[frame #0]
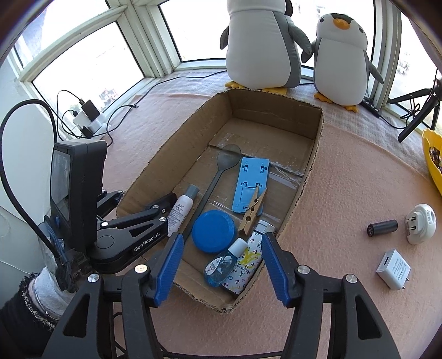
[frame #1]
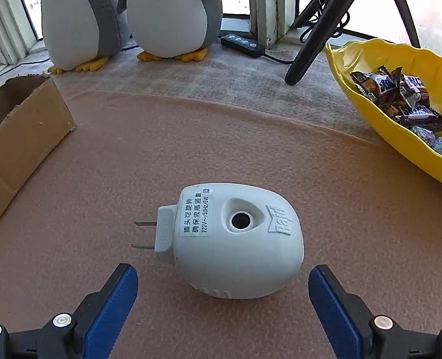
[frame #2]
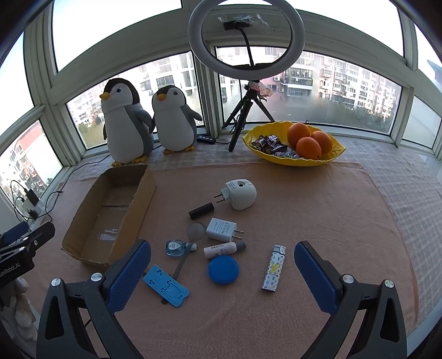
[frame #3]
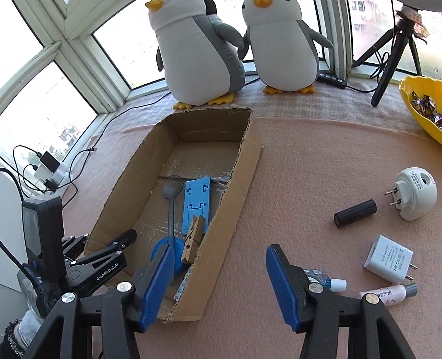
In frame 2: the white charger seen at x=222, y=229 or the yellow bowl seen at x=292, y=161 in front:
the white charger
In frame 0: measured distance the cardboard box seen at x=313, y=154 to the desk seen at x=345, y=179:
0.092 m
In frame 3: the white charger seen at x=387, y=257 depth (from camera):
0.132 m
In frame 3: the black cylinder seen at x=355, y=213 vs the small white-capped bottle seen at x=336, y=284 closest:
the small white-capped bottle
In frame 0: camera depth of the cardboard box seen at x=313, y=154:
0.157 m
